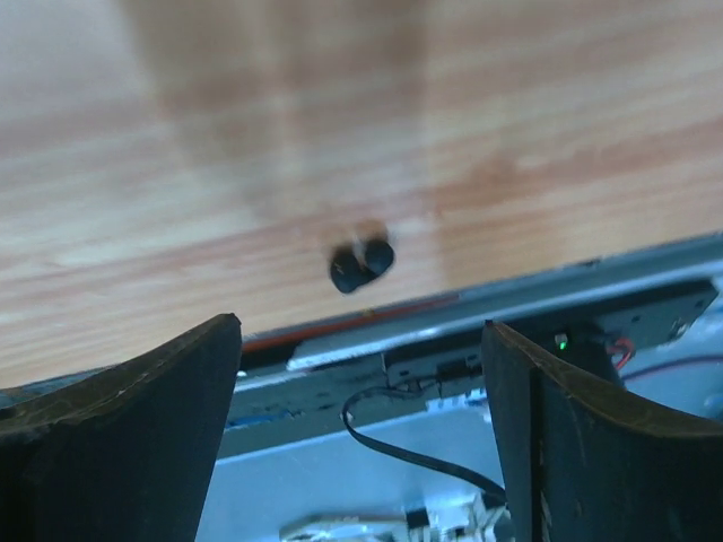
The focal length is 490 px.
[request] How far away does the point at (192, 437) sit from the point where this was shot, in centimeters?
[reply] about 11.4 centimeters
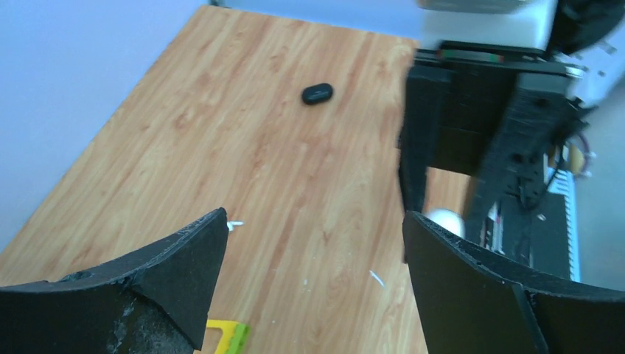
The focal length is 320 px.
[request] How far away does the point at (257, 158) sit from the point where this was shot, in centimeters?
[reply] about 58.2 centimeters
